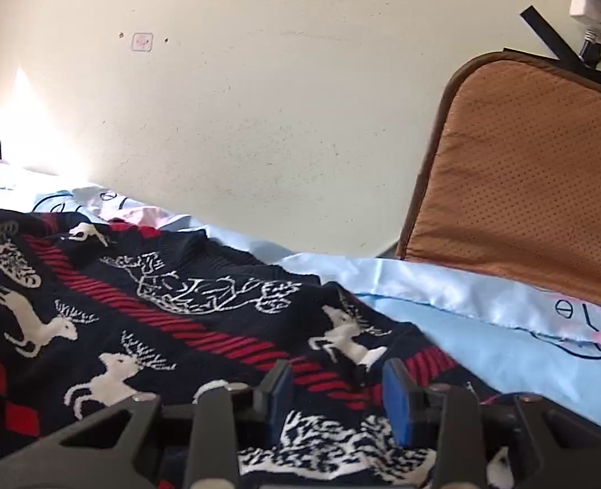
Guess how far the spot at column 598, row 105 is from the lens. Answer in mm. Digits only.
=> 220
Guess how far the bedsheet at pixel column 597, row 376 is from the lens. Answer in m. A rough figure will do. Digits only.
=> 0.20
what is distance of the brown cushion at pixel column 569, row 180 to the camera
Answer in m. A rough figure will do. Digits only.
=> 0.24
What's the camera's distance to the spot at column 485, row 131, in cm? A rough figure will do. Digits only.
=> 26
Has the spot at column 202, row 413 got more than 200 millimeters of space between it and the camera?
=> No.
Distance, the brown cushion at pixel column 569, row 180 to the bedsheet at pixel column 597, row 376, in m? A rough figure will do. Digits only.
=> 0.13
